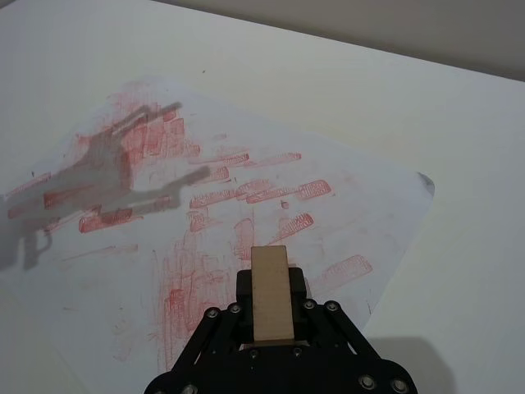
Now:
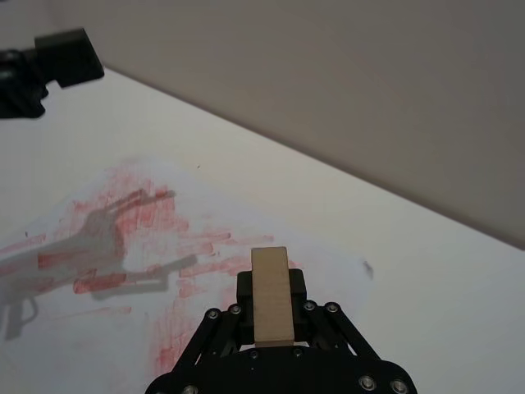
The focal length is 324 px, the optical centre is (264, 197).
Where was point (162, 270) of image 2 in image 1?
[171, 202]
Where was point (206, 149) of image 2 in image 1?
[219, 61]
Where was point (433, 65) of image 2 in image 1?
out of view
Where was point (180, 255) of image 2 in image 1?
[190, 184]
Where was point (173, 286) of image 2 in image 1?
[183, 220]
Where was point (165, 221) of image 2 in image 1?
[173, 146]
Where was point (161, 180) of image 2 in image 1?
[168, 101]
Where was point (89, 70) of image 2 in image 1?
moved
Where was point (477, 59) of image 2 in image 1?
out of view
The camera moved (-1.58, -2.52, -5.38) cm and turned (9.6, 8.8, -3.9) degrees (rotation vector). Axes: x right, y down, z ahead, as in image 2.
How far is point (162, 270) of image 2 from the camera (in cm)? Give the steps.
Match in image 1: (171, 202)
Lens distortion: small
With the camera's turn undone = (171, 202) rotated by (-9.6, -8.8, 3.9) degrees = (110, 250)
Disparity in x = 110 - 162 = -52 px
Pixels from centre = 110 - 264 = -154 px
Depth = (focal length · move right - pixels from centre · move ahead) / disparity = (324 · (-1.58) - (-154) · (-5.38)) / (-52) = (-511.92 - 828.52) / (-52) = -1340.44 / (-52) = 25.8 cm
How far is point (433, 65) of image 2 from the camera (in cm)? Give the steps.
Match in image 1: out of view, so can't triangulate
Depth by eye ≈ 22.6 cm
